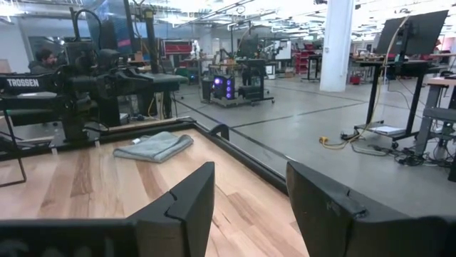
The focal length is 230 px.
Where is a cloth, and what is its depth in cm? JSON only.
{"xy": [157, 147], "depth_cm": 62.7}
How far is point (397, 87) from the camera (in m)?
4.83
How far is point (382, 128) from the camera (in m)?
2.93
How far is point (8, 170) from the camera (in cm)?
55.3
